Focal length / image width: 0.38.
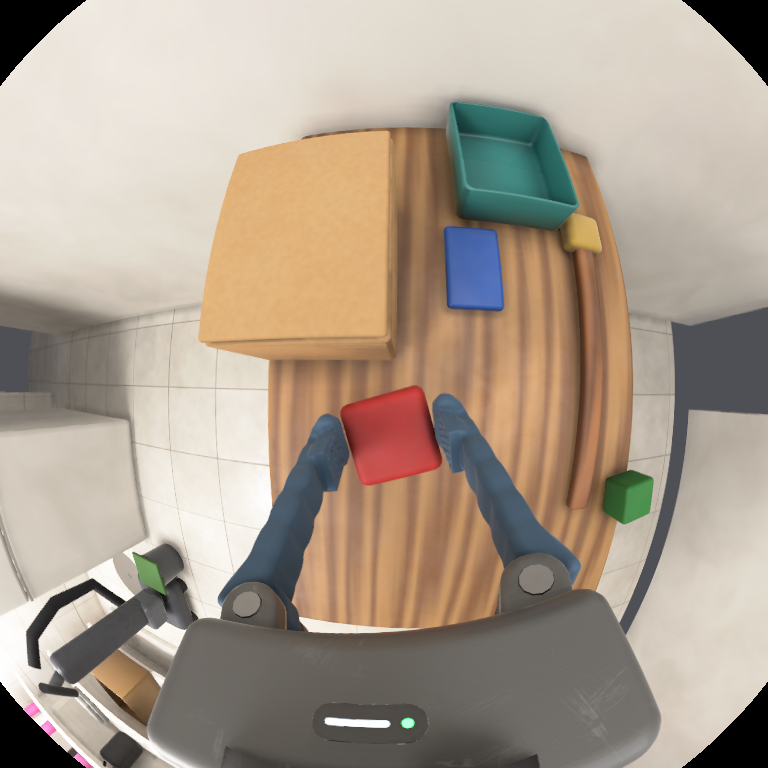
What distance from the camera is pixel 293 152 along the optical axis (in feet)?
0.580

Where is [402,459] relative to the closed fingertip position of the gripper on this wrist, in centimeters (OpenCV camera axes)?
(0.8, 1.9, 0.0)

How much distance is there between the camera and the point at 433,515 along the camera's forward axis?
283 millimetres

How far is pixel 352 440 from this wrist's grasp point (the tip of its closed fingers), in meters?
0.024

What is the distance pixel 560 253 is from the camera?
277 millimetres

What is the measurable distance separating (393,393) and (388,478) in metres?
0.053

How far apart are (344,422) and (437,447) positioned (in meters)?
0.059

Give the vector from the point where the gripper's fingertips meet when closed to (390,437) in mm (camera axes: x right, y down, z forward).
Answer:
(1, 5, 1)

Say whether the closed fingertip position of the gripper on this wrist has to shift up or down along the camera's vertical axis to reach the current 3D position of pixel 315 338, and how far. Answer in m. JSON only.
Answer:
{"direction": "up", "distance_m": 0.057}

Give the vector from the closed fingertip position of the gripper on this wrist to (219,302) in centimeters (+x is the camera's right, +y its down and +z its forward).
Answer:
(-11.8, -8.4, 0.3)

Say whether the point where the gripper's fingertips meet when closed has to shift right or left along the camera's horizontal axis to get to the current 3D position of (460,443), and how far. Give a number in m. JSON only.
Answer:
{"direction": "right", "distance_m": 0.033}

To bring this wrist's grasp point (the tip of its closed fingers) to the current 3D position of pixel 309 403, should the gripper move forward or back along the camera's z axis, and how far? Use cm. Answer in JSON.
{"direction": "forward", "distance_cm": 11.9}

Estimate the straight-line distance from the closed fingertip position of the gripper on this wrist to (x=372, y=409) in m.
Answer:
0.016

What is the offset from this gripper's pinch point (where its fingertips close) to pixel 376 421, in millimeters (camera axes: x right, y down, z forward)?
(-8, -5, 2)

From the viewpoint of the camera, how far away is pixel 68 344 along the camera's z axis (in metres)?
1.203

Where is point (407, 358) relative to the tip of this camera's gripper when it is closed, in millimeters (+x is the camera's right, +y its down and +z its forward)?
(20, -53, 113)

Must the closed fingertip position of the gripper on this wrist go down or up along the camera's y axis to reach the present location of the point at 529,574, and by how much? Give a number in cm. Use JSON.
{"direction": "down", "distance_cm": 1.9}

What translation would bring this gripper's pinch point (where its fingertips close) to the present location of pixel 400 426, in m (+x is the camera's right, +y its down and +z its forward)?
(0.007, -0.002, 0.000)

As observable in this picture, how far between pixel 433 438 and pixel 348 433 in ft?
0.172

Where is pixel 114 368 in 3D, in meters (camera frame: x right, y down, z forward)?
(-1.508, -0.087, 1.147)
